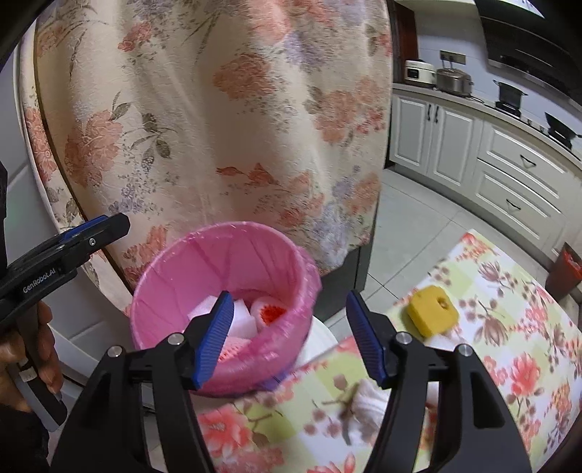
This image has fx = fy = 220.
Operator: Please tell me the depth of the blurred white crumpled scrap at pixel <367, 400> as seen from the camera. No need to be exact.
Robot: 158 millimetres
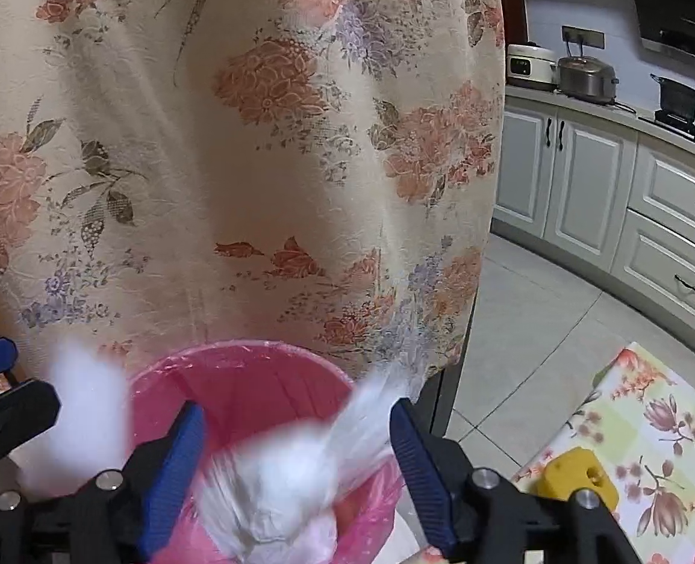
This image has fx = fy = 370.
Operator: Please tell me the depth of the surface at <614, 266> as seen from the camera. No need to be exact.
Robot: 1323 millimetres
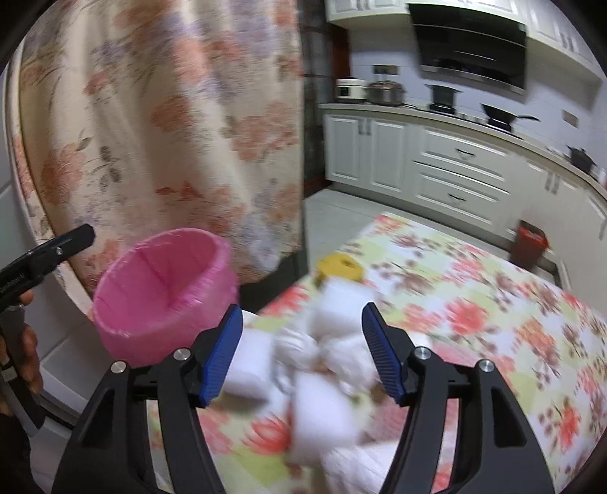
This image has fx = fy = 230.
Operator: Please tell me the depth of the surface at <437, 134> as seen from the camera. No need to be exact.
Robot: 1198 millimetres
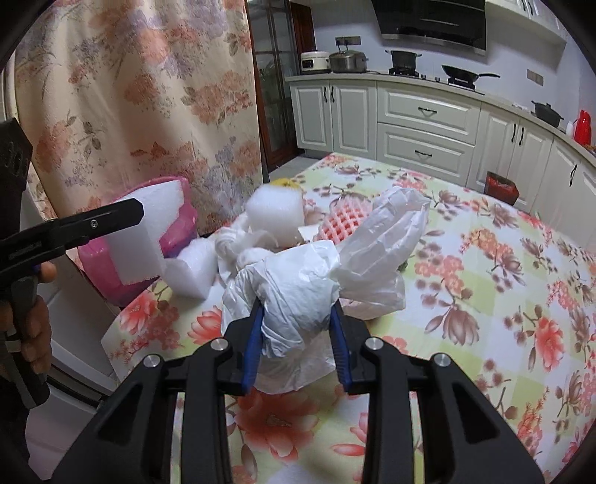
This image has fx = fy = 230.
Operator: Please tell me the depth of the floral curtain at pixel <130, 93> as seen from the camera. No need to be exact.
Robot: 308 millimetres
